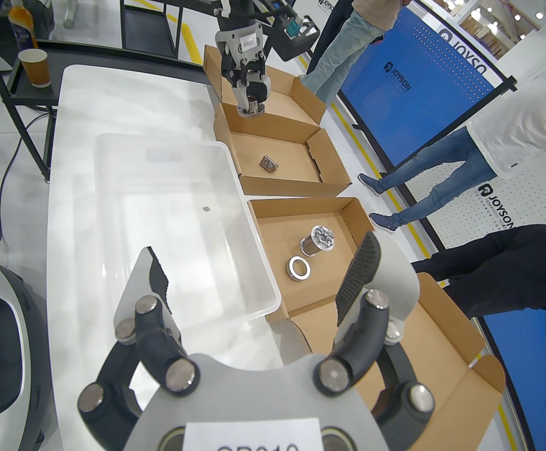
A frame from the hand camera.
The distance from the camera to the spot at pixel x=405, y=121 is 1.74 meters.
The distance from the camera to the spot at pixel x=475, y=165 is 1.12 meters.
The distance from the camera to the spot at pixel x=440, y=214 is 1.63 meters.
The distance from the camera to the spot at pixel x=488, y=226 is 1.38 meters.
